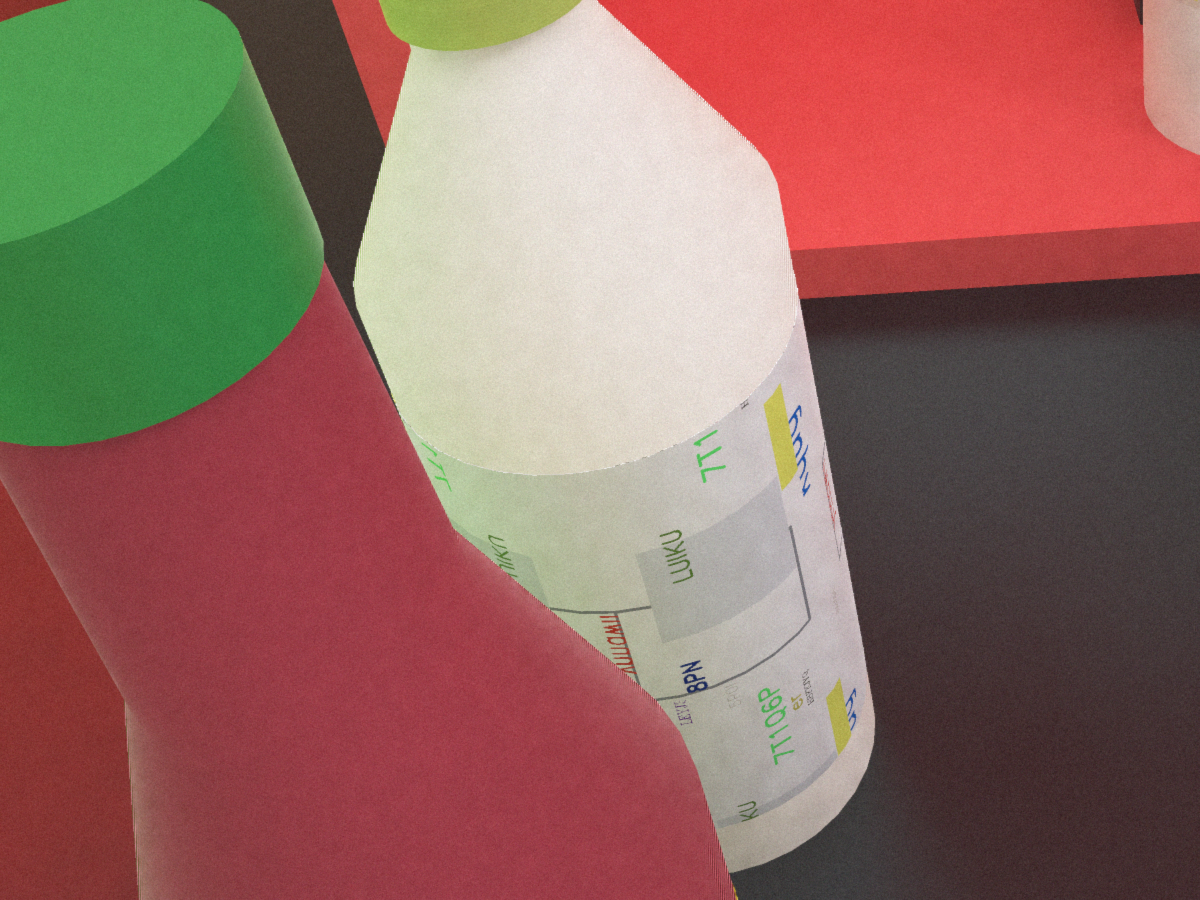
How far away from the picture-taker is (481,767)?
15.4 cm

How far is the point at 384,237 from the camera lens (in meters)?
0.26

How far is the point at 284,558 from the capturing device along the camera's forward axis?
13.4cm

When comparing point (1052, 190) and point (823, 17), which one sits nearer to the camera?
point (1052, 190)

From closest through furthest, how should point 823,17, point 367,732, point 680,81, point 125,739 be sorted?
point 367,732 → point 680,81 → point 823,17 → point 125,739

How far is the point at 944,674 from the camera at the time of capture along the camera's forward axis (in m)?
0.36

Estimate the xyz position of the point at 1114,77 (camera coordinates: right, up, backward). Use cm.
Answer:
(13.2, 9.5, -45.8)

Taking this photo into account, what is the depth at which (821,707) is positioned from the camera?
31.9 cm

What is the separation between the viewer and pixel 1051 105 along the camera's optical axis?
456 mm

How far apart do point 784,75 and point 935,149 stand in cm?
5.8

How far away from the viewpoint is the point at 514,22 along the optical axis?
23.1cm

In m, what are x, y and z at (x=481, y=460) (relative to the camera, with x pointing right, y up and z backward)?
(-0.018, -0.002, -0.266)

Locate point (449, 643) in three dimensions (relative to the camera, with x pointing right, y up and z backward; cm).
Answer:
(-1.3, -1.6, -15.1)

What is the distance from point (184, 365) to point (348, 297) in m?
0.37

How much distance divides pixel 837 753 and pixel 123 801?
3.293 ft

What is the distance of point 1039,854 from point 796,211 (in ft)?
0.60

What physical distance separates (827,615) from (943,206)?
160mm

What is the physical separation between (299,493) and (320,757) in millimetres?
26

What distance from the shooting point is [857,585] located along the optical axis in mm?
378

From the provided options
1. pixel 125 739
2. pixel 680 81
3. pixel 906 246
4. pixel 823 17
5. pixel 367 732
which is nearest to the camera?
pixel 367 732

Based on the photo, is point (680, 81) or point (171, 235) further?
point (680, 81)

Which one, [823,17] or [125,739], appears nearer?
[823,17]

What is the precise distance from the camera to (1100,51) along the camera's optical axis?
0.47m
